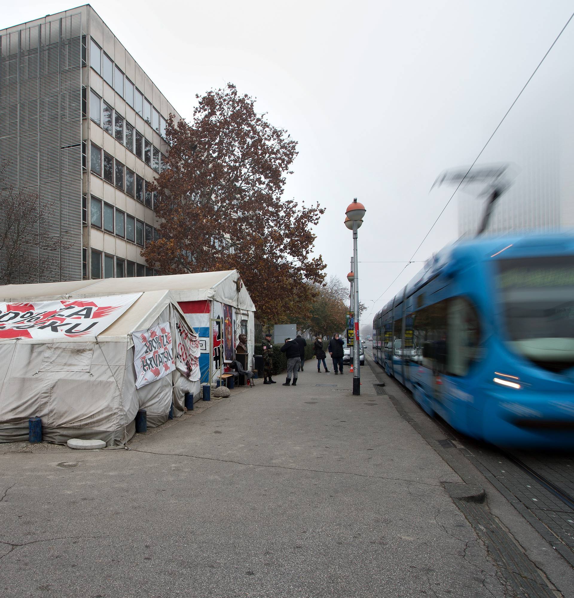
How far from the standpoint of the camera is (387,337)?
65.6ft

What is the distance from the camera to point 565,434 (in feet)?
18.1

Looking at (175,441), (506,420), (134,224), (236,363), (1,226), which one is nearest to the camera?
(506,420)

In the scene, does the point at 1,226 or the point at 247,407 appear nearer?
the point at 247,407

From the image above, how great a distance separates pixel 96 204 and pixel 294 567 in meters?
23.6

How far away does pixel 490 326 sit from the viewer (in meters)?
6.02

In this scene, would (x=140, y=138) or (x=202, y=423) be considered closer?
(x=202, y=423)

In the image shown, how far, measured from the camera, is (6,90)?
2462cm

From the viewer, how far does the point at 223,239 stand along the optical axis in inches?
1032

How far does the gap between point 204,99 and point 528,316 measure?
25.9 m

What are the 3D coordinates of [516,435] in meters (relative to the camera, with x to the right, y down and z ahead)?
(2.73, 1.63, 5.66)

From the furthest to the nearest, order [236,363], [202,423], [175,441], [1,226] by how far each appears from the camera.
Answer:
[1,226] → [236,363] → [202,423] → [175,441]

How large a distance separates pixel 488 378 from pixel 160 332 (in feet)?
18.8

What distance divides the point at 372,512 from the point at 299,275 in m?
21.7

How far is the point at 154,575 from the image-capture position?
3148 mm

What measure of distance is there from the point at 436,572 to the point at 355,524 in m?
0.96

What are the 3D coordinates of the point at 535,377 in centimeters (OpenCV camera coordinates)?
(291, 92, 558)

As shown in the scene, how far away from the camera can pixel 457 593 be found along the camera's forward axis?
2.93 m

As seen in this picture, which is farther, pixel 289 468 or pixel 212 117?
pixel 212 117

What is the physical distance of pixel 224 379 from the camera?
14586 millimetres

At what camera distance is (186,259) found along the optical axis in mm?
26188

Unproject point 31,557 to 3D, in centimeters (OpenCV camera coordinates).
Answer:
(-183, 185, 340)

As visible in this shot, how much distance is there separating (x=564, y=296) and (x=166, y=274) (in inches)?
880
